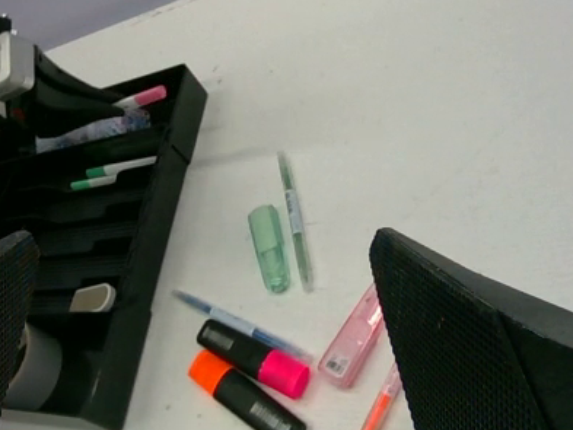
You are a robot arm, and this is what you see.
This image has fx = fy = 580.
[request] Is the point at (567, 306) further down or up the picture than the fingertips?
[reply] down
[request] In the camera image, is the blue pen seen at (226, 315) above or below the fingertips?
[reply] below
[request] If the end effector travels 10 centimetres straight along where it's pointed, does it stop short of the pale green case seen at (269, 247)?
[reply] yes
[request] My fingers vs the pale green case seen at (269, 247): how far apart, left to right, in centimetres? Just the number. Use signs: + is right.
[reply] 5.4
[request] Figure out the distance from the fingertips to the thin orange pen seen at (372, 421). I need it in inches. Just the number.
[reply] 11.7
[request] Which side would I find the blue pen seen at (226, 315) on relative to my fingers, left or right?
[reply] right
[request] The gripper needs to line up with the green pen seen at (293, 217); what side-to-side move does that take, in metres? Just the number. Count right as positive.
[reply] 0.077
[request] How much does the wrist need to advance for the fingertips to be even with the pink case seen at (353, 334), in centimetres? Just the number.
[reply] 8.7
